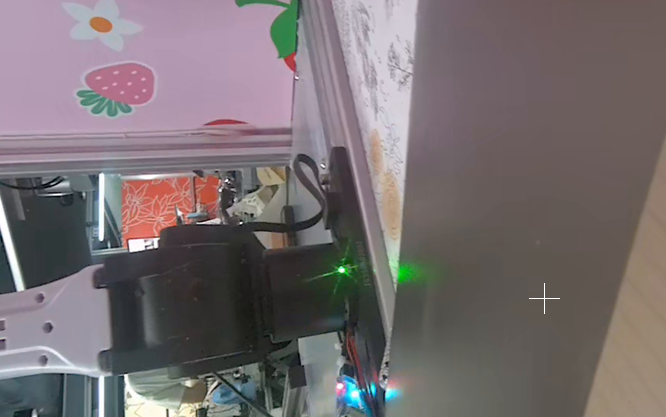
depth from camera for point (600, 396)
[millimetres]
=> about 115 millimetres
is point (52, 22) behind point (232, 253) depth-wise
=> yes
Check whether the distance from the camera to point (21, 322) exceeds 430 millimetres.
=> no
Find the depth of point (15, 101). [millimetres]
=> about 686 millimetres
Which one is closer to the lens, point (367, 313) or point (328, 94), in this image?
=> point (367, 313)
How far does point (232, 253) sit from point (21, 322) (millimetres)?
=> about 109 millimetres
